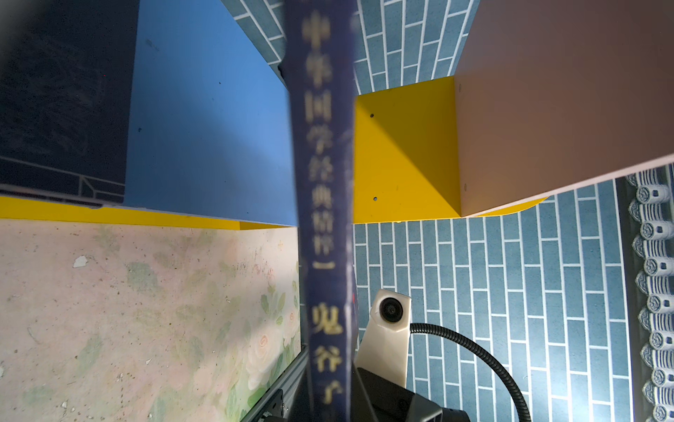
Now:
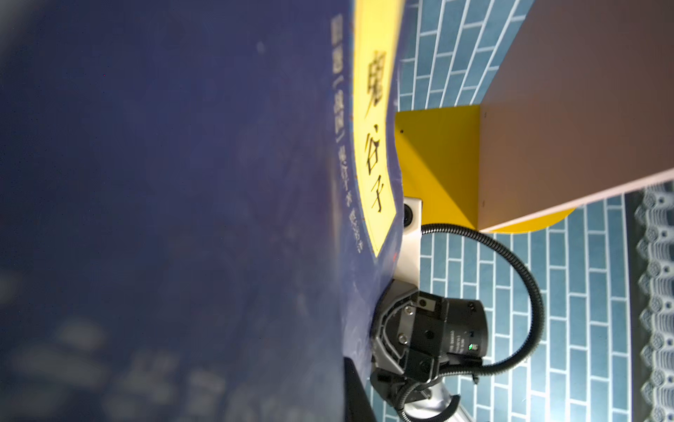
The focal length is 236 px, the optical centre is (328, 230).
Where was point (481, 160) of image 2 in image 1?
[459, 140]
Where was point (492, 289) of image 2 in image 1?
[485, 268]
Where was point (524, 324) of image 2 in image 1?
[520, 301]
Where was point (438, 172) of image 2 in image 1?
[415, 157]
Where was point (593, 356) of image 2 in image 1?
[591, 325]
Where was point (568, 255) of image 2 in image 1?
[560, 226]
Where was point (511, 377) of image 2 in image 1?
[511, 354]
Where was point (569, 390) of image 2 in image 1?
[569, 362]
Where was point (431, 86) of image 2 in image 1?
[404, 61]
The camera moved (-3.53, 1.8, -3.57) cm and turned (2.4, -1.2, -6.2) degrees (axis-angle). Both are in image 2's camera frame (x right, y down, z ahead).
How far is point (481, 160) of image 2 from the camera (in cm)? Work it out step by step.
Same point in image 1: (459, 140)
Lens distortion: small
Without the rotation = (459, 140) rotated by (-2.4, 1.2, 6.2) degrees = (472, 165)
Parallax in x = 472 - 481 = -9 px, too small to triangulate
Depth by eye ≈ 37.3 cm
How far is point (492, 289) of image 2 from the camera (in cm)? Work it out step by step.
Same point in image 1: (485, 268)
Lens distortion: small
Without the rotation = (485, 268) rotated by (-2.4, 1.2, 6.2) degrees = (488, 296)
Parallax in y = 296 - 289 = 7 px, too small to triangulate
Depth by eye ≈ 67.5 cm
